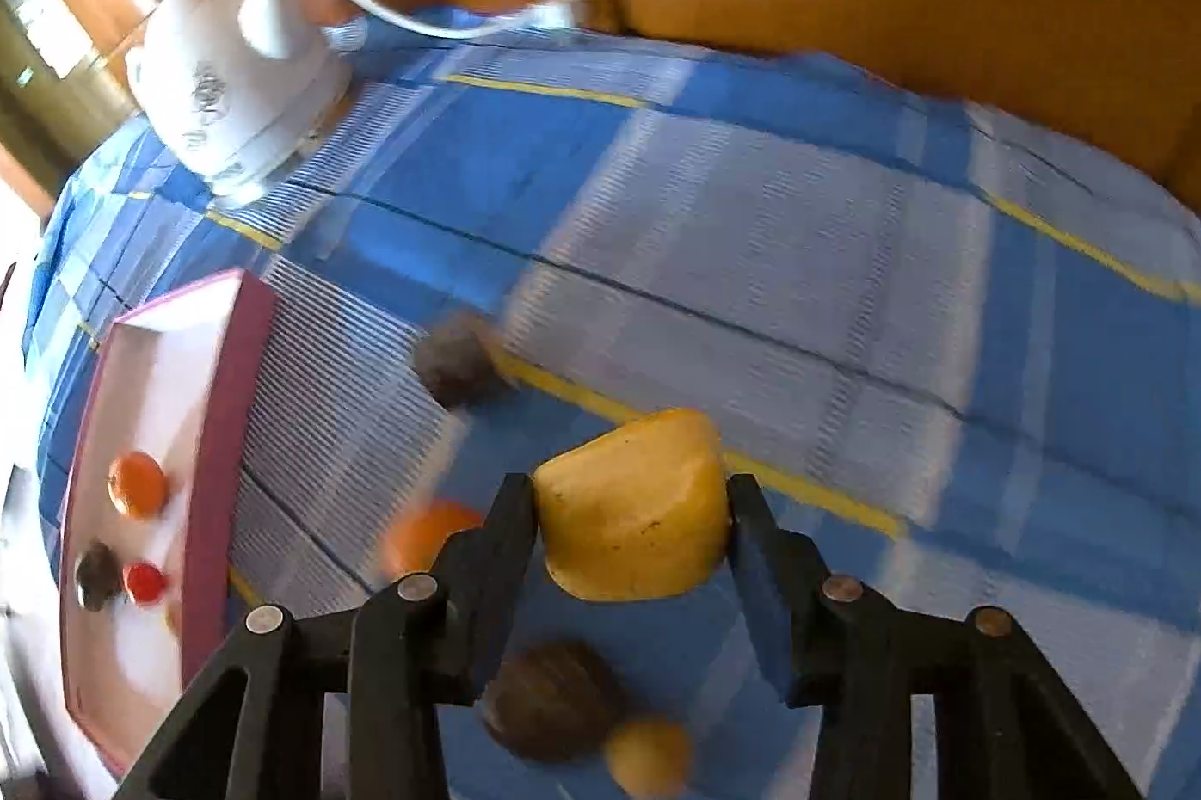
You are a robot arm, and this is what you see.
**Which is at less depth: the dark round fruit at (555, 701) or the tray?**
dark round fruit

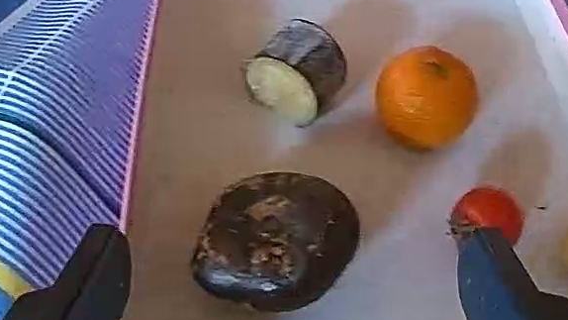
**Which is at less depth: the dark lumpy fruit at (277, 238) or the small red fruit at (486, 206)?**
dark lumpy fruit

